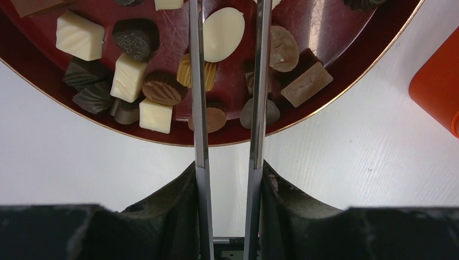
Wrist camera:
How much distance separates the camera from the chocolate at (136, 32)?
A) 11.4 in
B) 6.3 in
B
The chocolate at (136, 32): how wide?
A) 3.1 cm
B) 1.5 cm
A
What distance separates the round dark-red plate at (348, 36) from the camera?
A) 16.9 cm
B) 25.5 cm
A
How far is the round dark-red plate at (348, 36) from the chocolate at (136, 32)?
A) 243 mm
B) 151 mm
B
